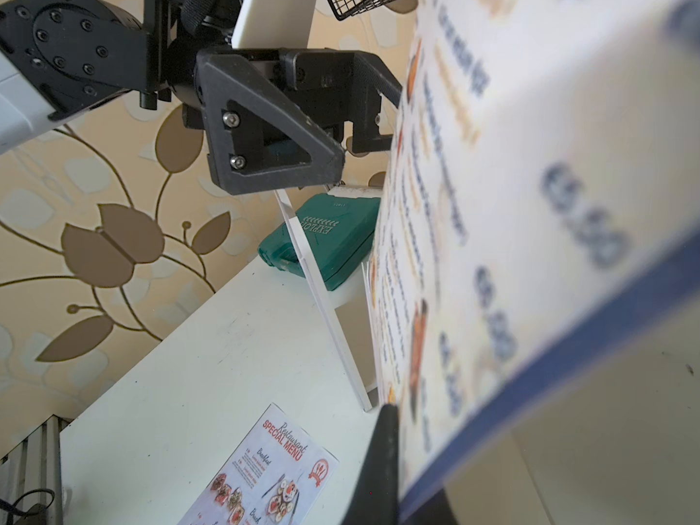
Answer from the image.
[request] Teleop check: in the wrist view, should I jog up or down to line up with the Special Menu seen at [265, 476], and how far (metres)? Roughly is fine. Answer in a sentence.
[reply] Jog 0.30 m down.
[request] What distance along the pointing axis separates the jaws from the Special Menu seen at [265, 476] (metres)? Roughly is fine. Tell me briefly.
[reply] 0.15 m along the approach axis.
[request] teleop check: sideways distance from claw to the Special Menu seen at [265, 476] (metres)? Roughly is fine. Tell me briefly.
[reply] Around 0.15 m left.
